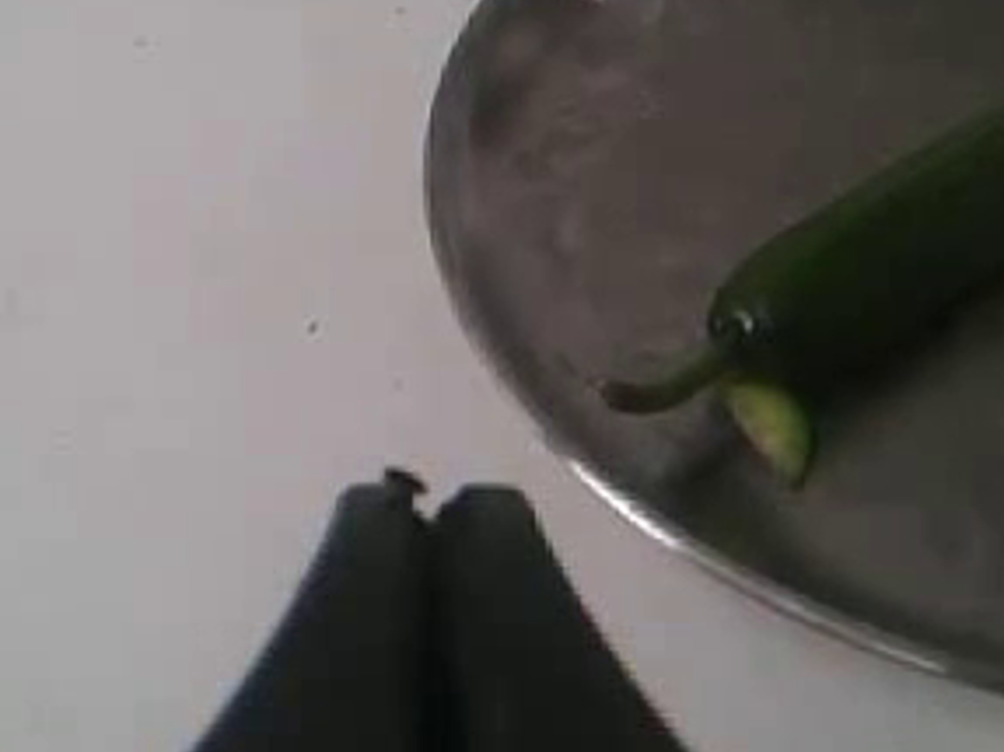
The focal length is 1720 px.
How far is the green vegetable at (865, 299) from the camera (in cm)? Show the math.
True size ≈ 2.8 cm
Edge pixels: (799, 222), (904, 344)
Size in the image = √((904 - 799)² + (344 - 222)²) = 161 px
Distance from the camera = focal length × true size / size in the image = 1720 × 2.8 / 161 = 29.9 cm
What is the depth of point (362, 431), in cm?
31.1
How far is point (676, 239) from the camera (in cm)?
34.0
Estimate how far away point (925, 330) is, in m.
0.313
